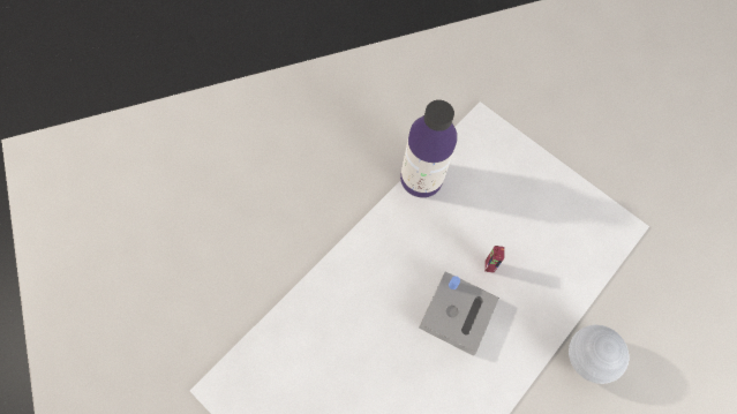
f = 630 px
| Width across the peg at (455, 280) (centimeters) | 1.0 |
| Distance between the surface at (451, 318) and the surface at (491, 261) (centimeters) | 7.8 |
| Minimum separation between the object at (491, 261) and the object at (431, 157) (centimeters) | 10.0 |
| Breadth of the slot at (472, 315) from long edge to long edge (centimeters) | 0.9 |
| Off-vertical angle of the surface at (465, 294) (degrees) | 90 |
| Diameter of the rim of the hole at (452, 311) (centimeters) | 1.4 |
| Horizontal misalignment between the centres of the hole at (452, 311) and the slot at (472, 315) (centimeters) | 2.2 |
